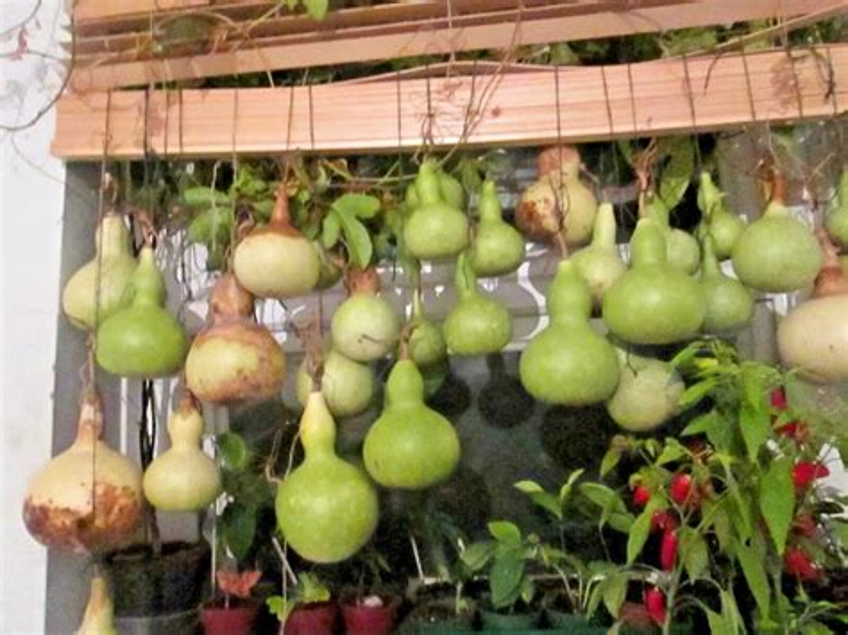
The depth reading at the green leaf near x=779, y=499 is 1.42 m.
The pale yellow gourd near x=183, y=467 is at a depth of 1.65 m.
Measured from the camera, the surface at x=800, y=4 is 1.65 m away.
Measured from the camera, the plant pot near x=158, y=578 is 1.76 m away.
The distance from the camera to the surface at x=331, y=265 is 1.74 m.
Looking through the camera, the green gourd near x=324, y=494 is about 1.56 m away.
